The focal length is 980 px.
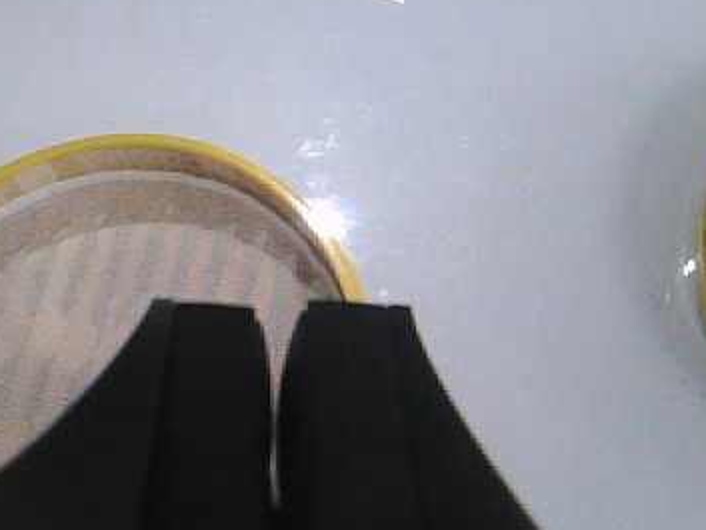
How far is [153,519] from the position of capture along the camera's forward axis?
0.08m

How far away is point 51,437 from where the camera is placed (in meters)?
0.09

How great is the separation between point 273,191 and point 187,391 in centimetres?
31.9

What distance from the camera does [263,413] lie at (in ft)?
0.31

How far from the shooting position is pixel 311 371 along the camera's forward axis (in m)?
0.10

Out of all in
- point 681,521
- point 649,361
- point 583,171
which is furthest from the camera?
point 583,171

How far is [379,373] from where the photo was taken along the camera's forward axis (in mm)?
103

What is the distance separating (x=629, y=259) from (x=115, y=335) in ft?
0.76

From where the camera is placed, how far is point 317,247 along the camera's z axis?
407 millimetres

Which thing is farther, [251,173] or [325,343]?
[251,173]

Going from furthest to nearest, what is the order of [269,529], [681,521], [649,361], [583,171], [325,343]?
[583,171] > [649,361] > [681,521] > [325,343] > [269,529]

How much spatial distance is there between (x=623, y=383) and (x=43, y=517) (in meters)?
0.38

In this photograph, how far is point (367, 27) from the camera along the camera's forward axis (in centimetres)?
52.2

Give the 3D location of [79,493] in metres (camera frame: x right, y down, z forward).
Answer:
(-0.022, 0.018, 0.078)

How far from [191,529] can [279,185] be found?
33.7cm

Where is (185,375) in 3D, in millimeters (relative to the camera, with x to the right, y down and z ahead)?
(-17, 11, 100)

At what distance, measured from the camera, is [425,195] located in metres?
0.47

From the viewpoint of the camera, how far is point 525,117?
490 millimetres

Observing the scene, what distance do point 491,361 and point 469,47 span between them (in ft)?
0.56

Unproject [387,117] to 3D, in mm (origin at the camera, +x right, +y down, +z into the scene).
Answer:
(18, -75, 497)

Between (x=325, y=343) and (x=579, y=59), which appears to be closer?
(x=325, y=343)

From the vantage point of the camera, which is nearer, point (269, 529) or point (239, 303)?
point (269, 529)

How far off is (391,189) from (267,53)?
10.9 cm
